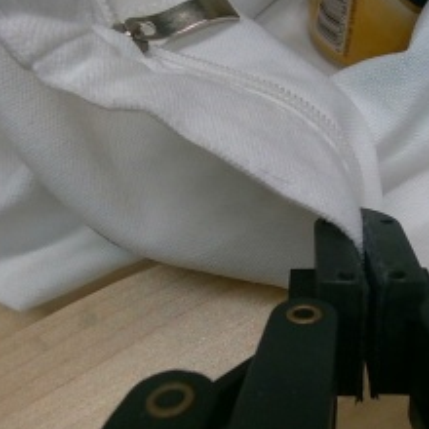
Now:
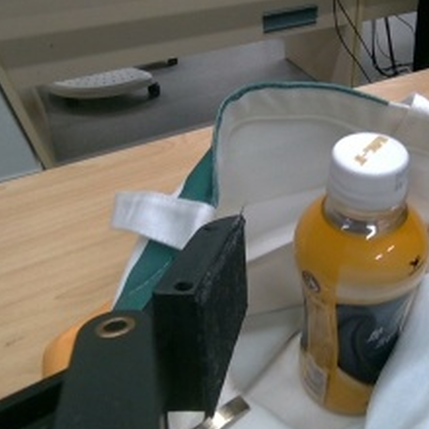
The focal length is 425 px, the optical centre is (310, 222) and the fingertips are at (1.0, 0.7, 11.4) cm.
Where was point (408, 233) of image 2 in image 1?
out of view
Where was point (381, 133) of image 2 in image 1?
out of view
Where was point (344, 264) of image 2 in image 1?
out of view
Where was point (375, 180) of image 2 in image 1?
out of view
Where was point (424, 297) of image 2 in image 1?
out of view
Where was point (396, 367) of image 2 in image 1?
out of view
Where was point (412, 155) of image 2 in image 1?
out of view
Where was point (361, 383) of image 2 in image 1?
[404, 7]
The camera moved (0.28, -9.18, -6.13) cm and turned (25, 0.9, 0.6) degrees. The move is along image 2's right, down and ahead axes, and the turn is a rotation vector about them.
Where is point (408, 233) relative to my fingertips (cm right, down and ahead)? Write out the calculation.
Match in image 1: out of view, so can't triangulate
Estimated depth: about 17.3 cm
Right of the camera = (x - centre x) * depth / focal length = (408 - 310) * 17.3 / 425 = 4.0 cm
Down from the camera = (y - centre y) * depth / focal length = (233 - 222) * 17.3 / 425 = 0.4 cm
Offset = (right, down, depth) - fingertips = (4.0, 0.4, 17.3) - (1.0, 0.7, 11.4) = (3.0, -0.3, 5.9) cm
Would closing now pinch that exact spot? no
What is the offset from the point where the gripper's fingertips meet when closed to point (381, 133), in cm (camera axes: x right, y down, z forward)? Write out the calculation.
Match in image 1: out of view, so can't triangulate
Estimated depth: about 22.7 cm
Right of the camera = (x - centre x) * depth / focal length = (381 - 310) * 22.7 / 425 = 3.8 cm
Down from the camera = (y - centre y) * depth / focal length = (133 - 222) * 22.7 / 425 = -4.8 cm
Offset = (right, down, depth) - fingertips = (3.8, -4.8, 22.7) - (1.0, 0.7, 11.4) = (2.8, -5.5, 11.3) cm
Would closing now pinch that exact spot? no
